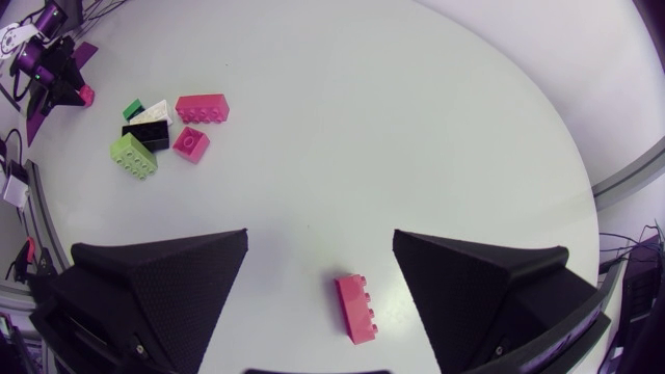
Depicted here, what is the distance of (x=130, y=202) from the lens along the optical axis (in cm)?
22.0

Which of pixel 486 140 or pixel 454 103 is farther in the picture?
pixel 454 103

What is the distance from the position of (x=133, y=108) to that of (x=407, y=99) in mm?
383

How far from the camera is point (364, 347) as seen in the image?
0.610ft

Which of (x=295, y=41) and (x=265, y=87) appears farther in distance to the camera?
(x=295, y=41)

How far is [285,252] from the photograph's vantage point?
0.218m

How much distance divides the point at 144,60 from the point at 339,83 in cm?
37.4

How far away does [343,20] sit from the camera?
37.3cm

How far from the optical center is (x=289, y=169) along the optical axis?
25.1cm

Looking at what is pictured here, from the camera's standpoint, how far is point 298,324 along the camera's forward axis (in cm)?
19.2

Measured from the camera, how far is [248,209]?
9.13 inches

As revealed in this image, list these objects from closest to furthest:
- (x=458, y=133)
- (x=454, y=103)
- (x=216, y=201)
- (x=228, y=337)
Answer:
(x=228, y=337)
(x=216, y=201)
(x=458, y=133)
(x=454, y=103)

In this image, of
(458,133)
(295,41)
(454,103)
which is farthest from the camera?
(295,41)

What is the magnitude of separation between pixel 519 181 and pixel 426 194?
184 mm

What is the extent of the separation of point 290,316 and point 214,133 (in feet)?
0.724

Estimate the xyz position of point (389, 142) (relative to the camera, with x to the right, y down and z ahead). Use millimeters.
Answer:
(78, -38, 274)

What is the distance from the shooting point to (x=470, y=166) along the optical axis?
27.2cm

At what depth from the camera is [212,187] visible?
237mm

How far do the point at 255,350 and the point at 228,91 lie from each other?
0.311 m

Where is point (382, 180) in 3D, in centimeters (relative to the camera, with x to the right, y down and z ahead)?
(6.5, 0.6, 25.5)

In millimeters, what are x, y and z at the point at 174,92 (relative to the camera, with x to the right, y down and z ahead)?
(-222, -121, 285)

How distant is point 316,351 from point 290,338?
0.029 m

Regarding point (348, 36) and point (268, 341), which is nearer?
point (268, 341)
